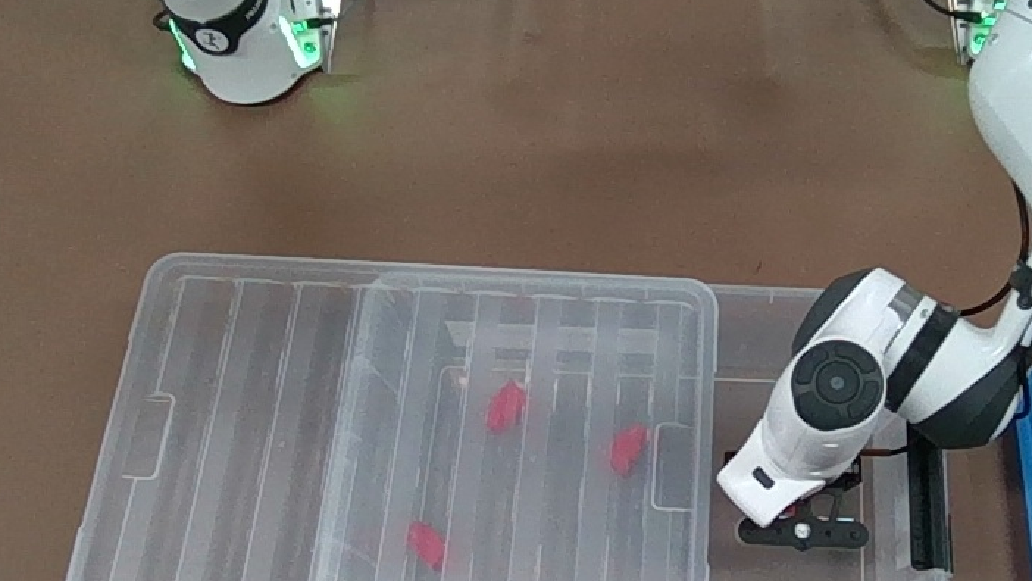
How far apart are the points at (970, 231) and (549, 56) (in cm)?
60.3
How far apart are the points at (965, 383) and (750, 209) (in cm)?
53.5
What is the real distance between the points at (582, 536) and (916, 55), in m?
0.840
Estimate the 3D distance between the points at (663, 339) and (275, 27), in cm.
69.5
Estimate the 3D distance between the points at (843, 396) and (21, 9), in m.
1.317
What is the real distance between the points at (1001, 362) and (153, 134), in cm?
111.6
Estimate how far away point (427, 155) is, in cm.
127.4
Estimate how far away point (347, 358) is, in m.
0.959
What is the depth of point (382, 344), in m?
0.967
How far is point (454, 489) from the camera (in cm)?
91.4
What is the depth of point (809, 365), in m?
0.733
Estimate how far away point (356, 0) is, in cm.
135.6
